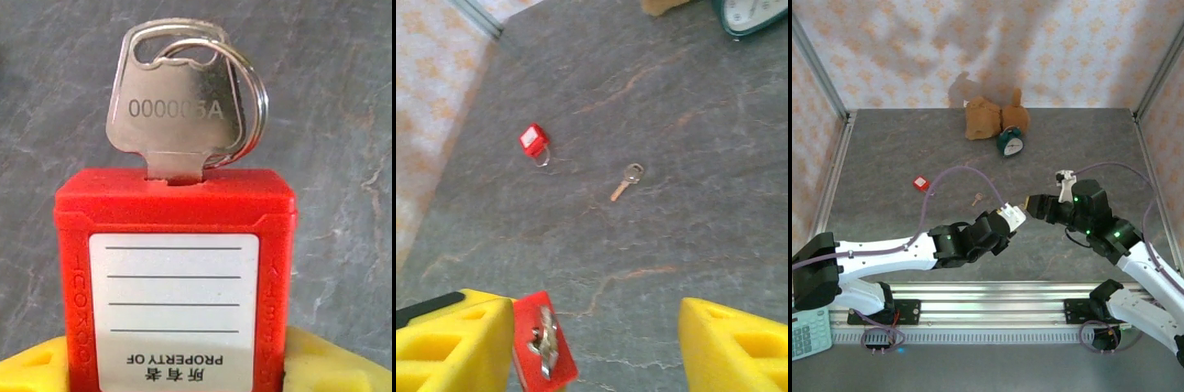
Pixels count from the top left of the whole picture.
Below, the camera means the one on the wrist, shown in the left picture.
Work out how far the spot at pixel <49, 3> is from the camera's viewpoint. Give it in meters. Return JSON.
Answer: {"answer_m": 0.422}
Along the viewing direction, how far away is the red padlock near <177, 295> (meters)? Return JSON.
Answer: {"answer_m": 0.070}
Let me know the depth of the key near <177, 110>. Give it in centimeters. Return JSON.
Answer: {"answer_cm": 8.1}
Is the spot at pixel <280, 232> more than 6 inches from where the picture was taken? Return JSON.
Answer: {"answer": false}
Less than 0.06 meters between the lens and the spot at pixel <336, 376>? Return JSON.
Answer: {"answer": false}
